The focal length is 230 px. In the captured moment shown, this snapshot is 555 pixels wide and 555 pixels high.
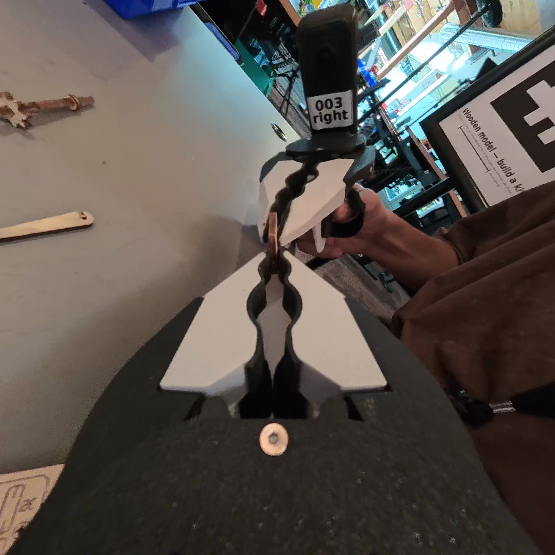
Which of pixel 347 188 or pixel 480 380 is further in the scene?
pixel 480 380

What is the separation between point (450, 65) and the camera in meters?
4.272

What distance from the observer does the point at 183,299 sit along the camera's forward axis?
147 millimetres

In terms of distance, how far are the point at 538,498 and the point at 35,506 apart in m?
0.294

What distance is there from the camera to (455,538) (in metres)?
0.038

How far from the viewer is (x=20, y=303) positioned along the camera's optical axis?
0.096 meters

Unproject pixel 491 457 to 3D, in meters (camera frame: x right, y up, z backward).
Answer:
(0.179, -0.150, -0.195)

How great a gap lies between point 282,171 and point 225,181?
0.071 meters

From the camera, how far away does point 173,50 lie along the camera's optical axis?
26.5 cm

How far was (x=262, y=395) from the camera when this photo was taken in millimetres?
156

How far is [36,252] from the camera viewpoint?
106mm

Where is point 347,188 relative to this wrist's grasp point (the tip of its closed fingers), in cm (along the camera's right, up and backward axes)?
(4.8, 4.7, -0.7)

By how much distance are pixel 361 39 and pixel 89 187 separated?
3735 mm

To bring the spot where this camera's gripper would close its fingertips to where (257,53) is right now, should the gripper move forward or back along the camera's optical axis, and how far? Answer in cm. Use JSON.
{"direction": "forward", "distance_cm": 174.2}

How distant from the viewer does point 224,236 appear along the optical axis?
0.644 feet

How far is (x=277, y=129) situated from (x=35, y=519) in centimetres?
45.6

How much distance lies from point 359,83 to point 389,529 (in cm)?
465.3

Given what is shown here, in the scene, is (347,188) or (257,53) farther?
(257,53)

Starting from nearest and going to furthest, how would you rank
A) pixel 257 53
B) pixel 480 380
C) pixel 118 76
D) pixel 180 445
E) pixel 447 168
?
1. pixel 180 445
2. pixel 118 76
3. pixel 480 380
4. pixel 447 168
5. pixel 257 53

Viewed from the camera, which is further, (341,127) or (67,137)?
(341,127)

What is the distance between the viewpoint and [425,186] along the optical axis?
175.4 cm

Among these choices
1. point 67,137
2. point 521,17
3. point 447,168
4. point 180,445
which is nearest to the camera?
point 180,445

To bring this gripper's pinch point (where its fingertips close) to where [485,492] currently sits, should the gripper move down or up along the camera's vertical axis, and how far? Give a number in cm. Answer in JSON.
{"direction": "down", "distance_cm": 5.7}

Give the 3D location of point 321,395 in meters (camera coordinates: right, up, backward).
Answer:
(0.013, -0.035, -0.069)

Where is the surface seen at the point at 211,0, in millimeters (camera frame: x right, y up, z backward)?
(-334, 1396, -1173)

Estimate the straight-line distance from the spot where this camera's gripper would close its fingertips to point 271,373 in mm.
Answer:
86

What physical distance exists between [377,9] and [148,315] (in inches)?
270.34
